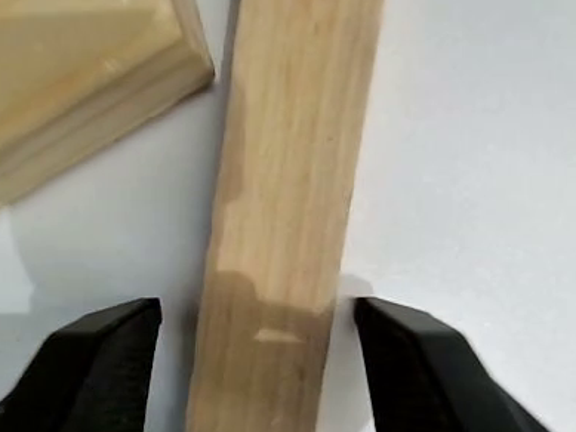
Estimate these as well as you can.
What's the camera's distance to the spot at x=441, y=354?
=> roughly 0.068 m
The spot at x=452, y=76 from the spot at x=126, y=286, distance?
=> roughly 0.091 m
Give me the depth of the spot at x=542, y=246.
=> roughly 0.107 m
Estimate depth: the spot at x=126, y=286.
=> roughly 0.108 m
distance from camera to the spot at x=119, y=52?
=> roughly 0.091 m
